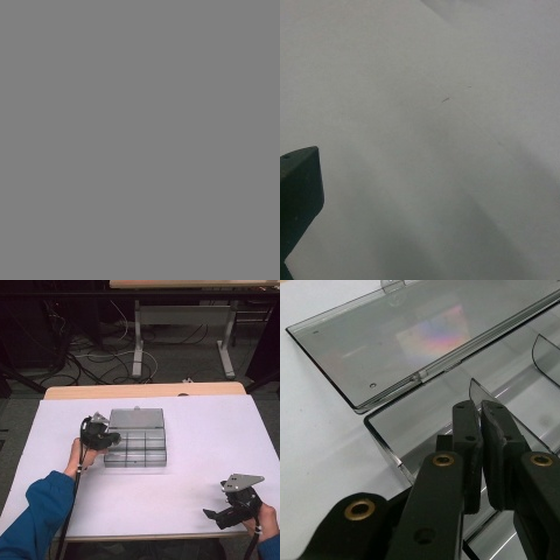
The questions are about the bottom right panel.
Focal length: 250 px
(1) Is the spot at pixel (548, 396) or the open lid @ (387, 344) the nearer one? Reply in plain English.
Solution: The spot at pixel (548, 396) and the open lid @ (387, 344) differ in depth, and the closer of them is the spot at pixel (548, 396).
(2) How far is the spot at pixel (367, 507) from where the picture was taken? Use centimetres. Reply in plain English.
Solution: The depth of the spot at pixel (367, 507) is 6.5 cm.
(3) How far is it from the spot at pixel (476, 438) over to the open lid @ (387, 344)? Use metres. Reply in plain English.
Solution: Going straight from the spot at pixel (476, 438) to the open lid @ (387, 344) covers 0.128 m.
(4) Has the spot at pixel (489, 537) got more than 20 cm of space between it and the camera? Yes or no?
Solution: no
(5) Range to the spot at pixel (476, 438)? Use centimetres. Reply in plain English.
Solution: The distance between the lens and the spot at pixel (476, 438) is 8.2 cm.
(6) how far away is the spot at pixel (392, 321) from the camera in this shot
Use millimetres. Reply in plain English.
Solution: Relative to the camera, the spot at pixel (392, 321) sits at a depth of 200 mm.
